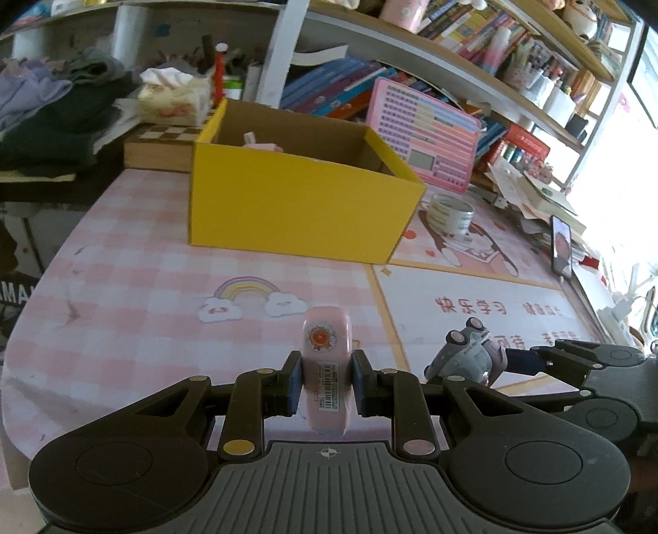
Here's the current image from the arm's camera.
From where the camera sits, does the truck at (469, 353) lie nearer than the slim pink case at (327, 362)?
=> nope
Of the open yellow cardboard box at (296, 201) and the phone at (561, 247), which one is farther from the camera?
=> The phone sits farther back.
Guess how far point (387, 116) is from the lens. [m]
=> Estimated at 0.626 meters.
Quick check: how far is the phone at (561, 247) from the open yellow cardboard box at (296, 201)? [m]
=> The distance is about 0.671 meters.
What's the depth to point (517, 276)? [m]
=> That's 0.512 meters.
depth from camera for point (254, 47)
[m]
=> It's 0.659 meters away.
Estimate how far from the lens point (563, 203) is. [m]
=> Maybe 0.662 meters.
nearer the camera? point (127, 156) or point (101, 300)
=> It looks like point (101, 300) is nearer.
